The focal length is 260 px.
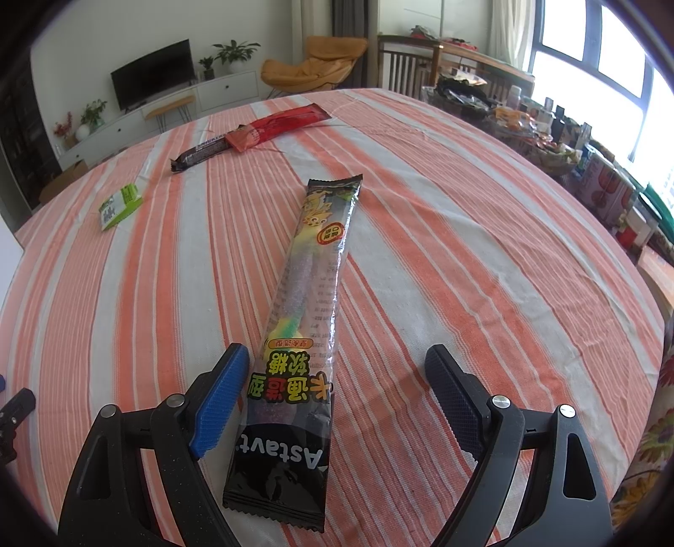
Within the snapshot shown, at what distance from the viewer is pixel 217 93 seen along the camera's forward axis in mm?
1859

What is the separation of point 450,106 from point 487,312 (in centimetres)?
63.6

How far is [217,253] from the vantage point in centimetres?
16.1

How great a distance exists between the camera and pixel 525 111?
0.51 m

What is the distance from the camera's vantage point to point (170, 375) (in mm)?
109

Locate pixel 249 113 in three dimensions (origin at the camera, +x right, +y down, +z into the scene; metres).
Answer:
(-0.146, -0.284, 0.366)

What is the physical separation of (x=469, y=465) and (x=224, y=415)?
10.5cm

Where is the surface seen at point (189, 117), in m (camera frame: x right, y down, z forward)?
(-1.417, -1.580, 1.893)

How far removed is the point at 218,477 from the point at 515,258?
218 mm

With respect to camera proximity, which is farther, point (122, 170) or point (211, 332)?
point (122, 170)

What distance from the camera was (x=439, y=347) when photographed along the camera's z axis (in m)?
0.10

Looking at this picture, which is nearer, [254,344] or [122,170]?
[254,344]

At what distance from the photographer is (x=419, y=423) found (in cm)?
9.6

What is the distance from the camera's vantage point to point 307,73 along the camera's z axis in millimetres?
1535

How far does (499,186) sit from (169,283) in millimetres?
300

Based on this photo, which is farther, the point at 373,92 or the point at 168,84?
the point at 168,84

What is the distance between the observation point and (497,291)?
13.6 cm
